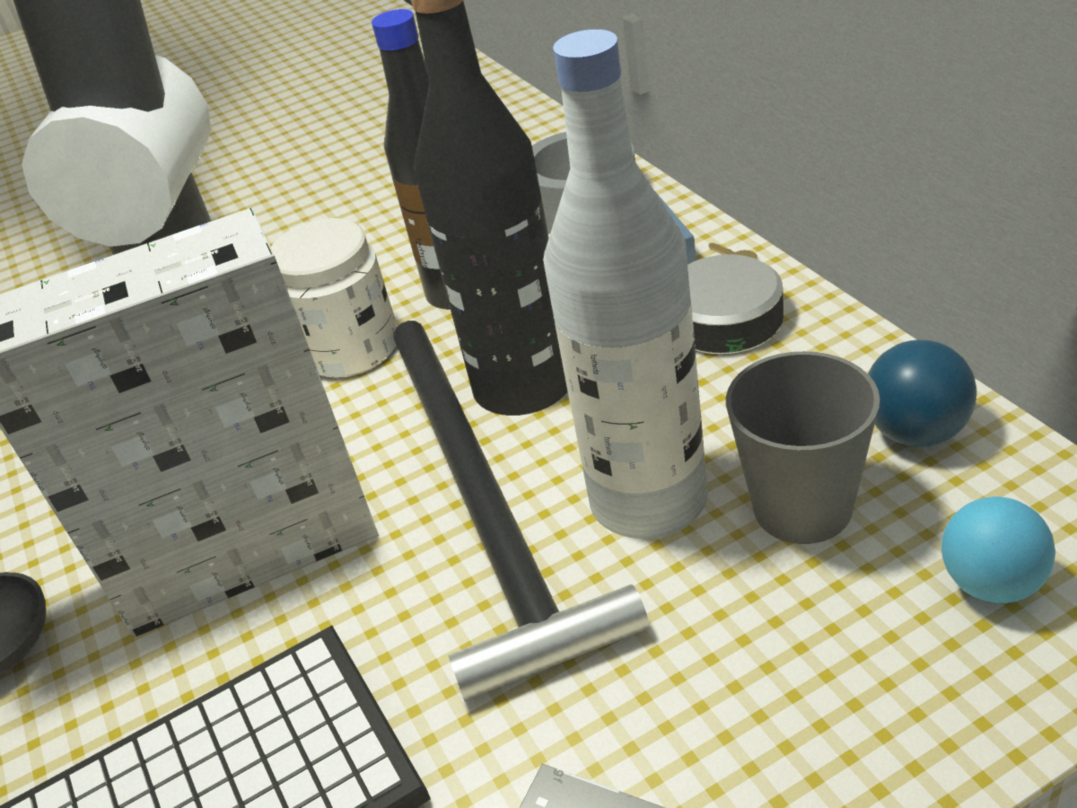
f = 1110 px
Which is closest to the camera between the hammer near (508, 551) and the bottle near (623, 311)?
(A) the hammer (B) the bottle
(B) the bottle

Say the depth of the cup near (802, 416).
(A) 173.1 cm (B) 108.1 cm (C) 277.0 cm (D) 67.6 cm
(D) 67.6 cm

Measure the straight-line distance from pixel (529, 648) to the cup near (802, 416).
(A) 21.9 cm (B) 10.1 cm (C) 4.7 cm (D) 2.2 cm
(A) 21.9 cm

